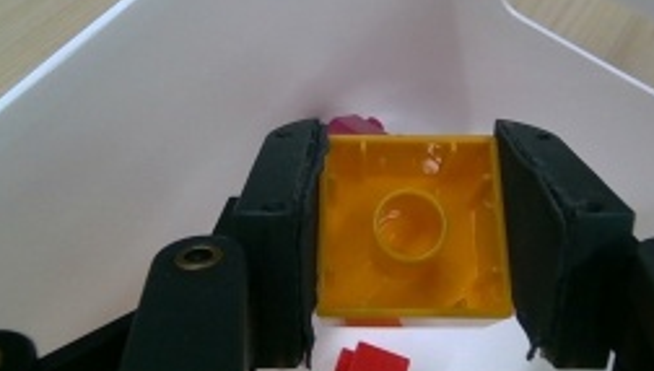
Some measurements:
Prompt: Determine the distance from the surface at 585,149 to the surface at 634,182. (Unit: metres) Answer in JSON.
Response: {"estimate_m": 0.023}

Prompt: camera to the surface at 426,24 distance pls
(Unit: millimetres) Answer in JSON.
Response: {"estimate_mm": 221}

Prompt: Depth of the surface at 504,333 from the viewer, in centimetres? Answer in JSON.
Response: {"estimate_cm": 23.4}

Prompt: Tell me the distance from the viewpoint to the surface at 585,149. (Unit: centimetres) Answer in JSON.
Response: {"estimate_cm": 22.6}

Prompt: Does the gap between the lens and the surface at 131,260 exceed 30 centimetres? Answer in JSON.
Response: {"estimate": false}

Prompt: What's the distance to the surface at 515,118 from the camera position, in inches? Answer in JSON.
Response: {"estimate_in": 9.4}

